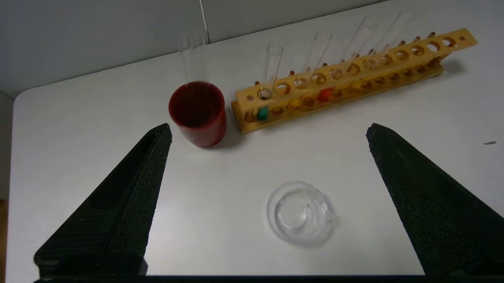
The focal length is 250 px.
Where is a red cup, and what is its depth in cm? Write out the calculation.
Pixel: (197, 100)
Opposite edges: (193, 81), (201, 147)
Size in the image = √((201 - 193)² + (147 - 81)²) = 66 px
True size ≈ 10.6 cm
Distance = focal length · true size / size in the image = 250 · 10.6 / 66 = 40.2 cm
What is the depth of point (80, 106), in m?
0.48
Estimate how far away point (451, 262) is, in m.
0.07
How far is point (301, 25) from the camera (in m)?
0.55
